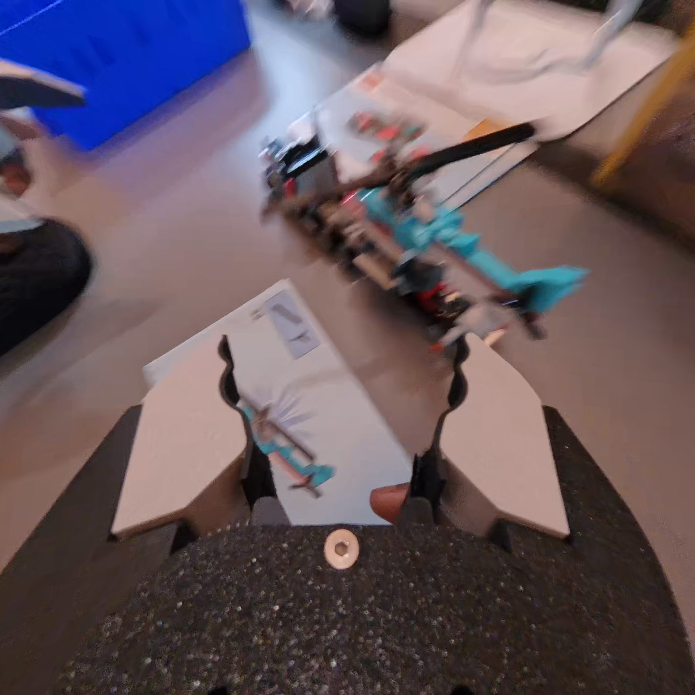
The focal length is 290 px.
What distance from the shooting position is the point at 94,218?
0.308 m

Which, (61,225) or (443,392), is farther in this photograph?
(61,225)

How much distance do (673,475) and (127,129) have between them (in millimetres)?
599

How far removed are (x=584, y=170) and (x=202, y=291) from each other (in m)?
0.325

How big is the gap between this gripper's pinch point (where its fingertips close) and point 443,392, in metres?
0.081

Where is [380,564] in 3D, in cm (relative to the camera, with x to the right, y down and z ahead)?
(0.5, 3.6, 4.8)

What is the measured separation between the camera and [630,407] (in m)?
0.162

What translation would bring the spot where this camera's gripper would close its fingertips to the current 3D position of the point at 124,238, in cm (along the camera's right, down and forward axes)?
(-21.8, -9.9, 14.3)

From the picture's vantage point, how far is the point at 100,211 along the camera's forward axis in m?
0.311

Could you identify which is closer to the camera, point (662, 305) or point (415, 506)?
point (415, 506)

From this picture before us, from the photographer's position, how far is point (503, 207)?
230 millimetres

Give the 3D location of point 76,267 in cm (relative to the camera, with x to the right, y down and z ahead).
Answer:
(-24.4, -7.2, 26.3)

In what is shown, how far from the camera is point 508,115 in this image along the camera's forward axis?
266 mm

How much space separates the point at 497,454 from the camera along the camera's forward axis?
0.233ft

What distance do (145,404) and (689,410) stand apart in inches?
10.00

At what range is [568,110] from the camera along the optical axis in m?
0.256

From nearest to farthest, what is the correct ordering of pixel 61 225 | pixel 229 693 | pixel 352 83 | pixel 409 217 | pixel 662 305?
pixel 229 693, pixel 409 217, pixel 662 305, pixel 61 225, pixel 352 83

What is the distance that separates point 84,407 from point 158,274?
12.2 centimetres

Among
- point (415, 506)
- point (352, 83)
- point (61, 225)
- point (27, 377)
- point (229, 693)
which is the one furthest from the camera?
point (352, 83)

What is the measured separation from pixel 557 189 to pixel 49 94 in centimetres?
34.0

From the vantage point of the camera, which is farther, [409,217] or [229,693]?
[409,217]

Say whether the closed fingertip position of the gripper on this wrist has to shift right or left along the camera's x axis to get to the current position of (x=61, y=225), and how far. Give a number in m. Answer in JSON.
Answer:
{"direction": "left", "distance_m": 0.278}

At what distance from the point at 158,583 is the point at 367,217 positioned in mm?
173

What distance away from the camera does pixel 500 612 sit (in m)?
0.043

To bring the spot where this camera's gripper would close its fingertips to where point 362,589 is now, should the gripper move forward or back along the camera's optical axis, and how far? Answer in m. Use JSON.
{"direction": "back", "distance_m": 0.099}

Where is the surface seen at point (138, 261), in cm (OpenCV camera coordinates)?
(-19.5, -8.0, 27.3)

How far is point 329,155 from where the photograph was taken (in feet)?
0.688
